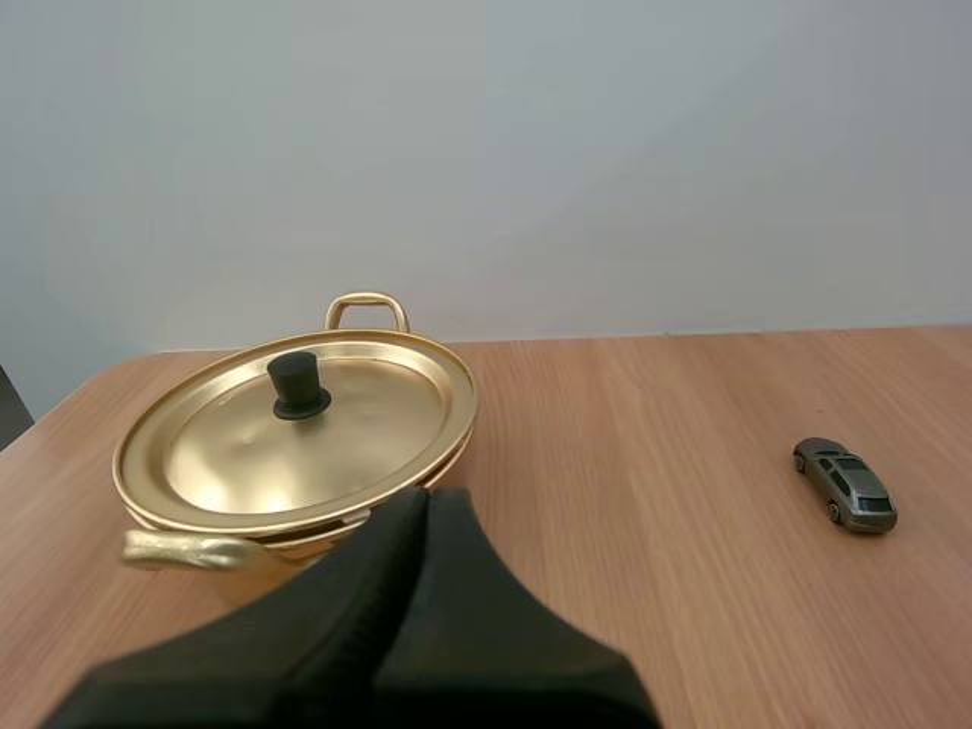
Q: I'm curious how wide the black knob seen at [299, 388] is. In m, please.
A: I'd estimate 0.020 meters.
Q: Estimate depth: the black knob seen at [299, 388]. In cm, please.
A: That's 27.2 centimeters.
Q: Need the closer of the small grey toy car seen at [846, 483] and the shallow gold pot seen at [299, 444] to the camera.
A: Going with the shallow gold pot.
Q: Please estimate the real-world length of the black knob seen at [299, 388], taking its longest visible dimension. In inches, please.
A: Probably 1.3 inches.
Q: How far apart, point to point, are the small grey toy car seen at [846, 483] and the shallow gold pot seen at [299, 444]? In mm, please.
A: 269 millimeters or so.
